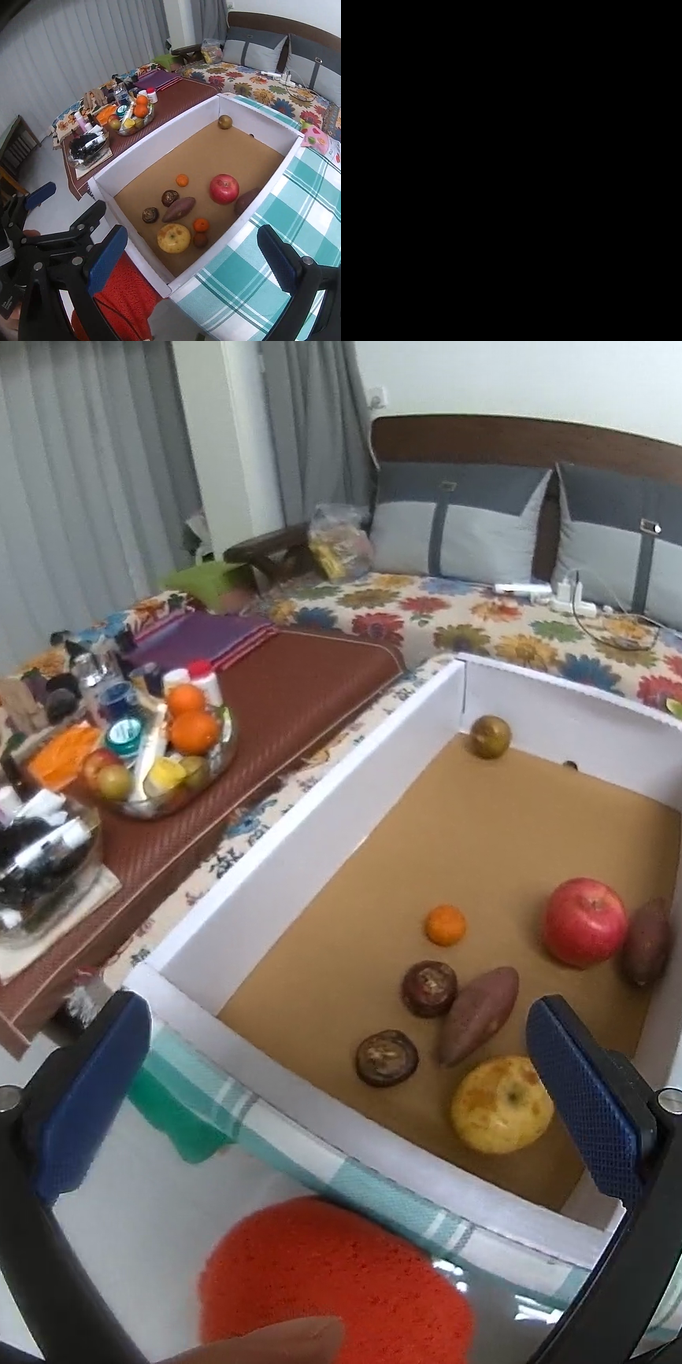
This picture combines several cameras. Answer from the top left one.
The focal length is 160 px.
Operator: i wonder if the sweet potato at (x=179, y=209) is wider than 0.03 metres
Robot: Yes
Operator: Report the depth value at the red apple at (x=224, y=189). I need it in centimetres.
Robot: Approx. 34.1 centimetres
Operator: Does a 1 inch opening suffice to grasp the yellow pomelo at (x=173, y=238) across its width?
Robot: No
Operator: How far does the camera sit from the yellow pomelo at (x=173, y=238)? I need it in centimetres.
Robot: Approx. 30.0 centimetres
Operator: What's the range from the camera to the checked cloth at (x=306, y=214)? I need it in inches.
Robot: Approx. 13.2 inches
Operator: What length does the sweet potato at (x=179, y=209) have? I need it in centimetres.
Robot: Approx. 8.3 centimetres
